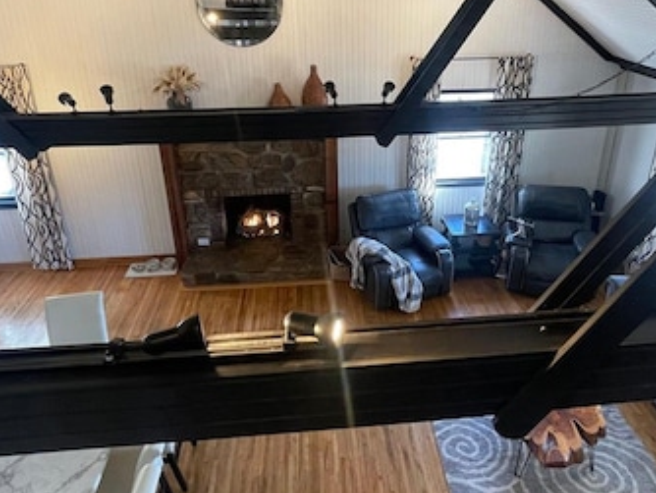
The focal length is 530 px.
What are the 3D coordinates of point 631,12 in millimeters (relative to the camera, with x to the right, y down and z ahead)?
(2506, -1934, 3978)

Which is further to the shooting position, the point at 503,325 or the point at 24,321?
the point at 24,321

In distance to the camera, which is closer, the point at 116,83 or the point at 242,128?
the point at 242,128

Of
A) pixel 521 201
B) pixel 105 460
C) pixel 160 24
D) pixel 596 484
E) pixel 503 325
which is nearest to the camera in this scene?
pixel 503 325

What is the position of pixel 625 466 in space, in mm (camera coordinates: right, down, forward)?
(2182, 1573, 3958)

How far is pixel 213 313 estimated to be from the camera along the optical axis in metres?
5.65

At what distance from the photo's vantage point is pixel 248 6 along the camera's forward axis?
5.05 metres

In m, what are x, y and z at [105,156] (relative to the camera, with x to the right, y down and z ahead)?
(-2.40, -1.02, 5.74)

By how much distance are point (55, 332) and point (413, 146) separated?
3856 mm

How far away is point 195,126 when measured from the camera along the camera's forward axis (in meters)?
3.15

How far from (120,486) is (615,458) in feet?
11.2

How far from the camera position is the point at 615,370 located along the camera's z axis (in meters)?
0.99

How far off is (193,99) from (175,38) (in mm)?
632

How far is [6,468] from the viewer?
2.91m

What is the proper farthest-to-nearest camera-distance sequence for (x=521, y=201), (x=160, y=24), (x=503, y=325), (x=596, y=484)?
(x=521, y=201) → (x=160, y=24) → (x=596, y=484) → (x=503, y=325)

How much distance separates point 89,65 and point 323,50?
2.36 meters

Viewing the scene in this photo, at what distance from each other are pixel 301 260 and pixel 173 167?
5.82ft

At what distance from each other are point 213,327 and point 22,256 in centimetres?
273

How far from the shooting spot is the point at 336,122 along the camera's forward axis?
128 inches

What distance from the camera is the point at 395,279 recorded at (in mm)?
5343

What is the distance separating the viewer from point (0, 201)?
6011 mm

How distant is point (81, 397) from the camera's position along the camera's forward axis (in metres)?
0.97
